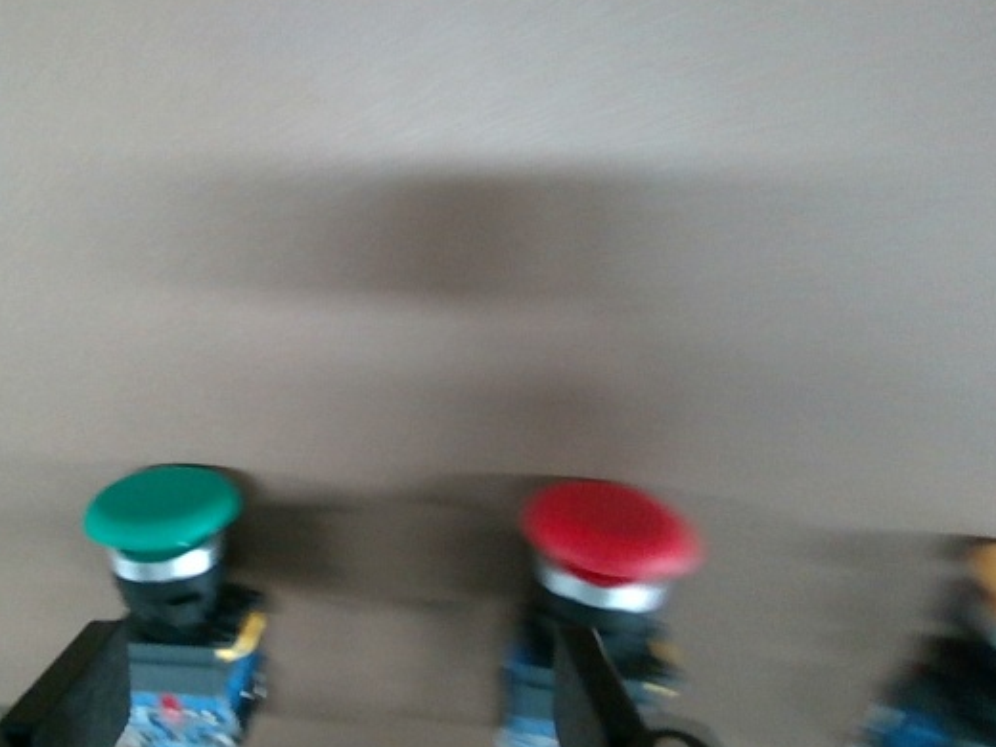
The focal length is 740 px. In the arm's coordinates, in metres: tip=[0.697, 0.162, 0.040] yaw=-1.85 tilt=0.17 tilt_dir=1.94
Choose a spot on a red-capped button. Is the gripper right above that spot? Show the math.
Red-capped button: at (610, 529)
Where the gripper would land: (378, 558)
Error right in the image ≈ 0.057 m
Error up in the image ≈ 0.022 m
Image right, in the arm's axes = (cos(yaw), sin(yaw)) = (cos(-1.85), sin(-1.85)) = (-0.276, -0.961)
Image up, in the arm's axes = (-sin(yaw), cos(yaw)) = (0.961, -0.276)
Move = error right × image right + error up × image up = 0.057 × (-0.276, -0.961) + 0.022 × (0.961, -0.276) = (0.005, -0.061) m
Target = tip + move = (0.697, 0.162) + (0.005, -0.061) = (0.702, 0.101) m
Distance to move = √(0.005² + (-0.061)²) = 0.061 m
Lined up (within 0.02 m)? 0.061 ≥ 0.02, so no
